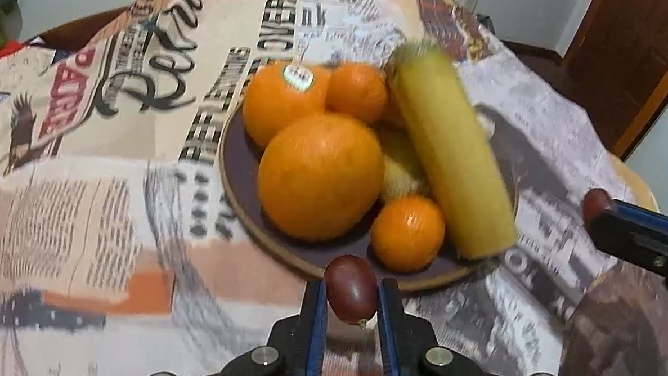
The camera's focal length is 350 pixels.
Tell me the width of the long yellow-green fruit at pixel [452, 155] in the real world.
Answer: 3.5 cm, roughly.
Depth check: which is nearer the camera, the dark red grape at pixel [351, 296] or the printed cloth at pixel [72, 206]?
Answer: Should be the dark red grape.
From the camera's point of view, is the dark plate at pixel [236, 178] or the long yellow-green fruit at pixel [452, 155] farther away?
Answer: Probably the dark plate.
